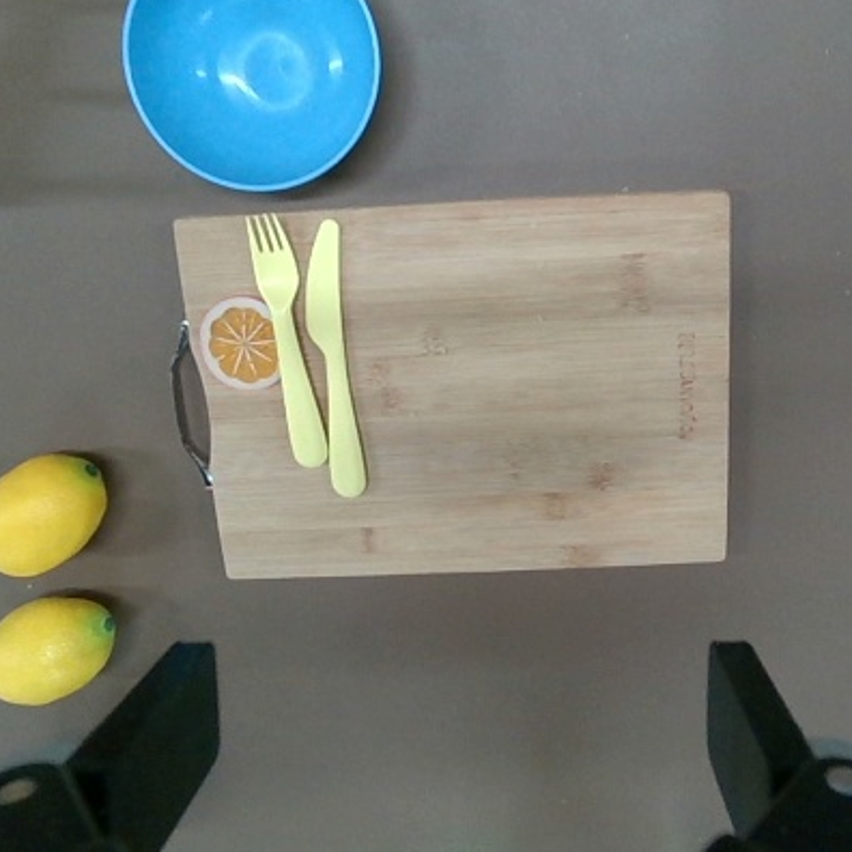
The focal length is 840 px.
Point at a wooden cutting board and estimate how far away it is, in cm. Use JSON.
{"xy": [467, 379], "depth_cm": 51.4}
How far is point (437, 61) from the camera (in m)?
0.482
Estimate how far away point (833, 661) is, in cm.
57.0
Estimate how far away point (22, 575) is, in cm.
51.8
